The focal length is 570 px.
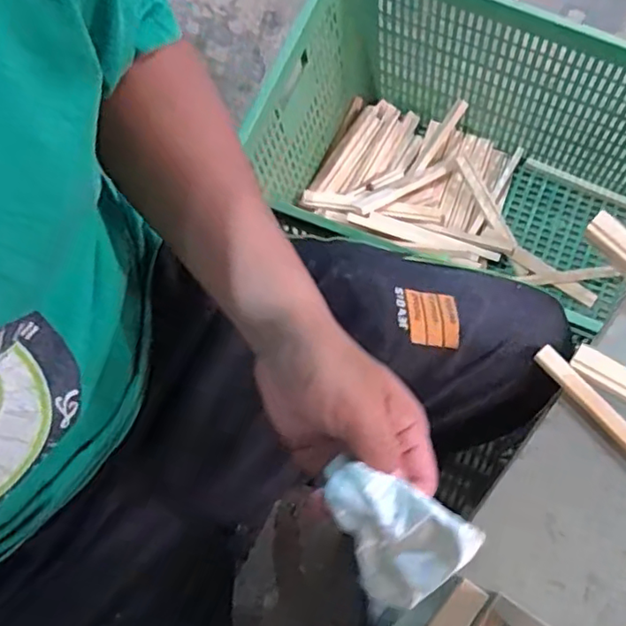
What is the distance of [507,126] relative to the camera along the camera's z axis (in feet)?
3.330

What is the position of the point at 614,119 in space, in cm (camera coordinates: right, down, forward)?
(47.9, -29.6, 87.5)

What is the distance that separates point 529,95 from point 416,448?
0.800 meters

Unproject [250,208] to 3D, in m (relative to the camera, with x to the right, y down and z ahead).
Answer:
(-0.032, -0.058, 0.372)

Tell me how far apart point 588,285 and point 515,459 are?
0.611 metres

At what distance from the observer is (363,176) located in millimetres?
1044

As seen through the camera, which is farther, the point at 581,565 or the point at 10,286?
the point at 581,565

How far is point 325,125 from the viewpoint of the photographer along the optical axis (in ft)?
3.436

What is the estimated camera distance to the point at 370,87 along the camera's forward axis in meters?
1.102

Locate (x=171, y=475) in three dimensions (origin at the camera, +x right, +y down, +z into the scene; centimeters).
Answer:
(-10.5, 13.1, 45.7)

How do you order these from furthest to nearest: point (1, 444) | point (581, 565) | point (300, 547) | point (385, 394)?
point (300, 547), point (581, 565), point (1, 444), point (385, 394)

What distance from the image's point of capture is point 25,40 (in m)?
0.278

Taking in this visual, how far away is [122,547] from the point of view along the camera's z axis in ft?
1.479

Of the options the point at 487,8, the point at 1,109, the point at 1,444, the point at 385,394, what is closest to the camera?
the point at 1,109

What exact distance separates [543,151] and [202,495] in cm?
85.8

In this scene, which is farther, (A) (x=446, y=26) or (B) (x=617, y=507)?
(A) (x=446, y=26)

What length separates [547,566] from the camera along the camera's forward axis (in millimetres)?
419

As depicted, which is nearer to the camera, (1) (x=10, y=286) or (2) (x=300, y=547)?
(1) (x=10, y=286)

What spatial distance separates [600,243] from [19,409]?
46.4 centimetres

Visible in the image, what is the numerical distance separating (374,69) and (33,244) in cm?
89.0

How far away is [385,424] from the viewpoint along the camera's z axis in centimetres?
31.3

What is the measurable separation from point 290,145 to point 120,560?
2.231 ft

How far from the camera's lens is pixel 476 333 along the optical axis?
487mm
